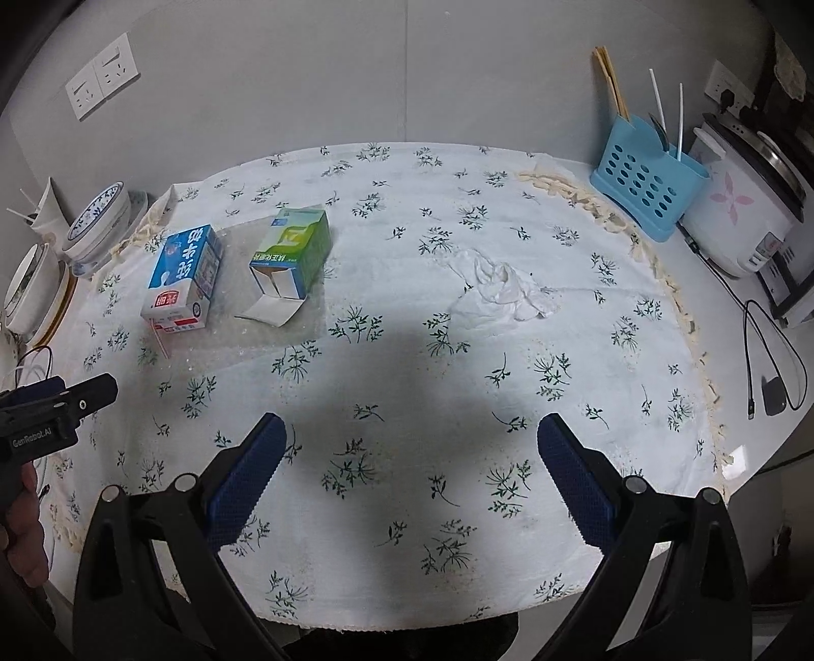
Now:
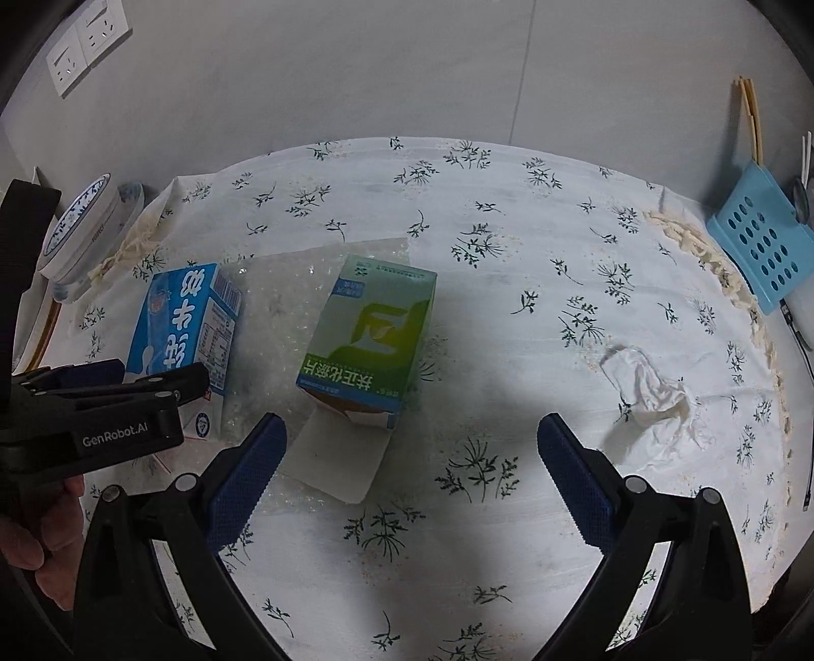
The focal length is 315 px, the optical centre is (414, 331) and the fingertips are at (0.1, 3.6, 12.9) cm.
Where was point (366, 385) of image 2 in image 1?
[282, 259]
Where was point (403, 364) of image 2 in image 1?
[301, 248]
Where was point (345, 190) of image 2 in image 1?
[290, 184]
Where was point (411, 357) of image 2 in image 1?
[306, 245]
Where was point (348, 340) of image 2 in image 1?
[276, 243]
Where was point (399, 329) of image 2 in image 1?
[301, 234]
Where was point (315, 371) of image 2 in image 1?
[258, 258]
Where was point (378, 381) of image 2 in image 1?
[288, 256]
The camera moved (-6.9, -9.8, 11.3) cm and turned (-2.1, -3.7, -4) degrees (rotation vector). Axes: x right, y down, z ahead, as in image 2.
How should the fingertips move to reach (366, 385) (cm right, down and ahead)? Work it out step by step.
Match in image 1: (282, 259)
Lens distortion: too large to triangulate
Depth by eye: about 12.9 cm
Right of the camera = (x - centre x) * depth / focal length = (366 - 414) * 12.9 / 315 = -2.0 cm
Down from the camera = (y - centre y) * depth / focal length = (385 - 331) * 12.9 / 315 = 2.2 cm
From the fingertips = (right, down, depth) - fingertips = (-2.0, 2.2, 12.9) - (0.1, 3.6, 12.9) = (-2.1, -1.4, 0.0) cm
Between the fingers? maybe
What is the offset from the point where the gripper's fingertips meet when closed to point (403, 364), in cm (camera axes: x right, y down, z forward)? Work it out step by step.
Match in image 1: (301, 248)
Lens distortion: too large to triangulate
Depth by eye: about 13.3 cm
Right of the camera = (x - centre x) * depth / focal length = (403 - 414) * 13.3 / 315 = -0.5 cm
Down from the camera = (y - centre y) * depth / focal length = (364 - 331) * 13.3 / 315 = 1.4 cm
From the fingertips = (right, down, depth) - fingertips = (-0.5, 1.4, 13.3) - (0.1, 3.6, 12.9) = (-0.6, -2.2, 0.4) cm
Between the fingers? no
